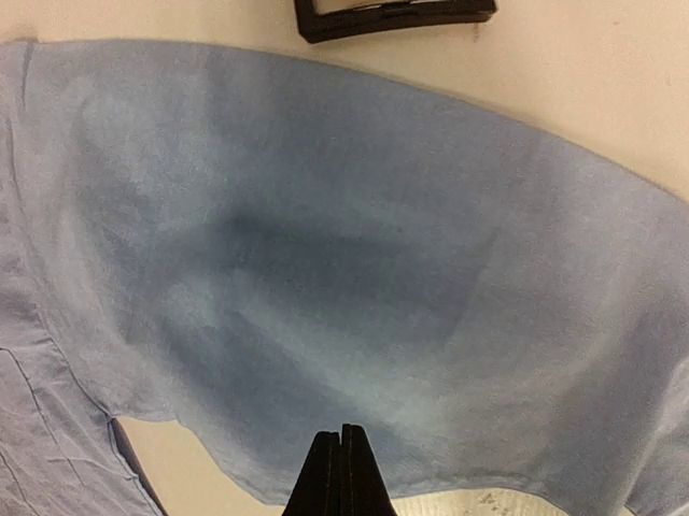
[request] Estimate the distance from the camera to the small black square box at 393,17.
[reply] approx. 10.8 centimeters
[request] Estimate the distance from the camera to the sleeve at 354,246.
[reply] approx. 13.3 centimeters
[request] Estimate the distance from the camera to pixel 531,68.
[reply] approx. 11.2 centimeters
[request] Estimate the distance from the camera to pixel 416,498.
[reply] approx. 15.3 centimeters
